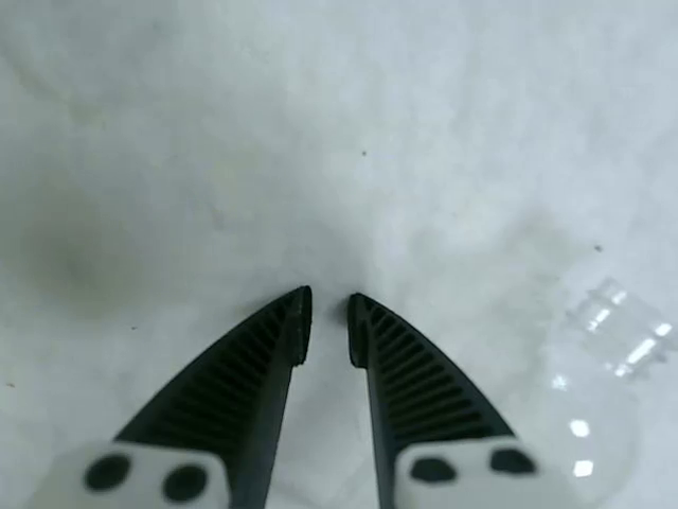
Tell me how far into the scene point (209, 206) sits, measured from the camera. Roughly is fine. 12 centimetres
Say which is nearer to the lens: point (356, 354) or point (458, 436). point (458, 436)
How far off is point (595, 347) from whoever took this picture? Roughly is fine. 14 centimetres
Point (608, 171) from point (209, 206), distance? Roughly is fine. 10 centimetres
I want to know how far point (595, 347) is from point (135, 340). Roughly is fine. 13 centimetres
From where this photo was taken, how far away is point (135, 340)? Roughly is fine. 14 centimetres
